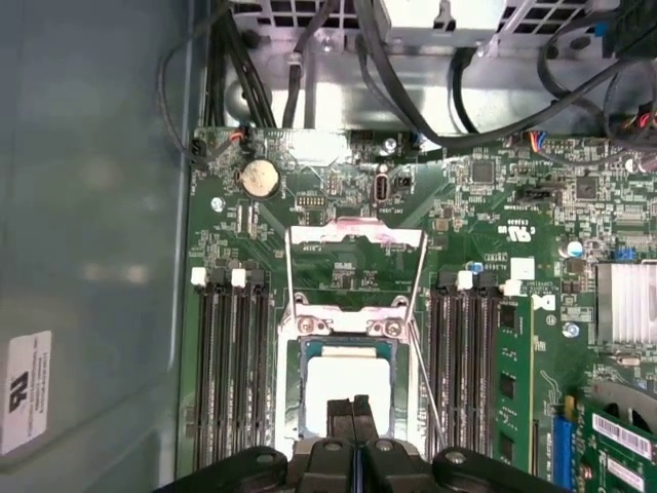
Please report how much more distance separates the camera from the spot at (348, 384) than from the spot at (124, 221). Round it.
=> 5 centimeters
Using depth, how far is the spot at (168, 266) from the spot at (18, 435)? Round it.
=> 11 centimeters
How far off is the spot at (429, 241) from whoever took this picture? Round it.
=> 22 centimeters
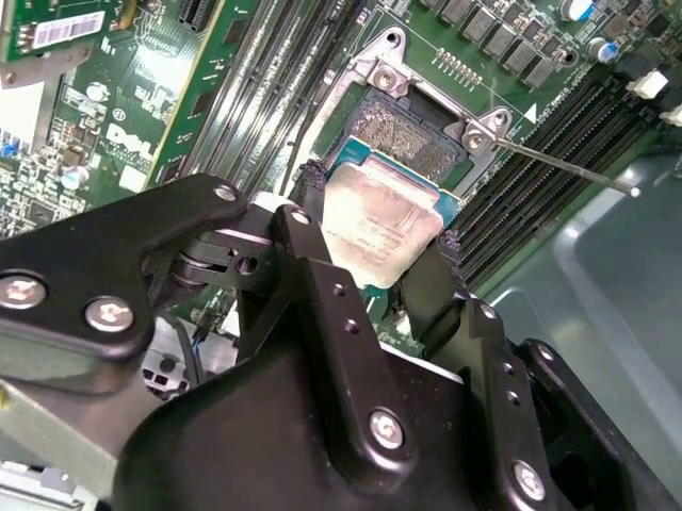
Using depth, how far is the spot at (314, 389) from the spot at (367, 197)? Round it.
=> 8 centimeters
How far off is the spot at (386, 401) from whoever took this picture? Round it.
=> 7 centimeters
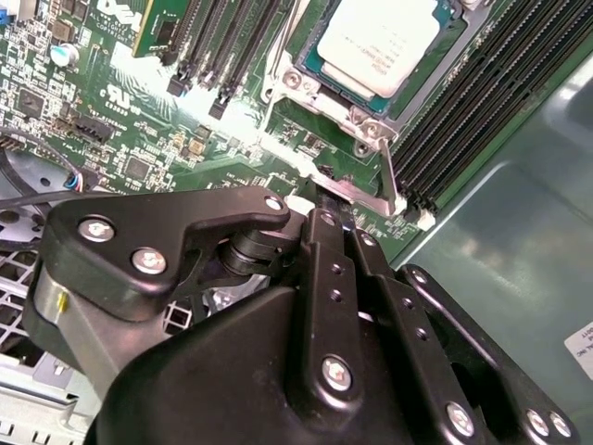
Using depth, how far is the spot at (429, 20) from the spot at (424, 298)? Round it.
=> 12 centimeters
How far off is the spot at (253, 363) from whoever took this picture? Round it.
=> 6 centimeters
